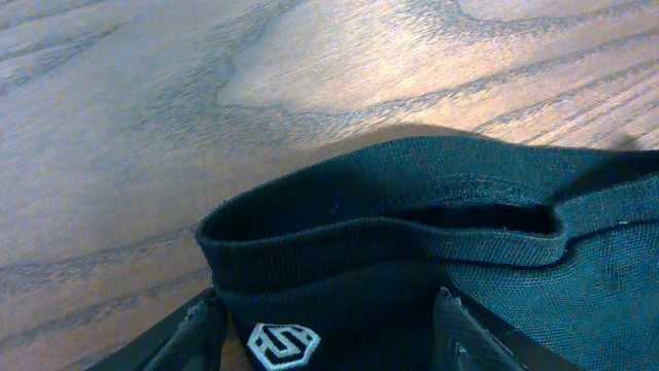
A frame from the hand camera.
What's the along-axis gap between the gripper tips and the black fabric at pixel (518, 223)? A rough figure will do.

2 centimetres

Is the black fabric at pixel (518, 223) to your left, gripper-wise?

No

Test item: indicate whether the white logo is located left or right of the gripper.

Left

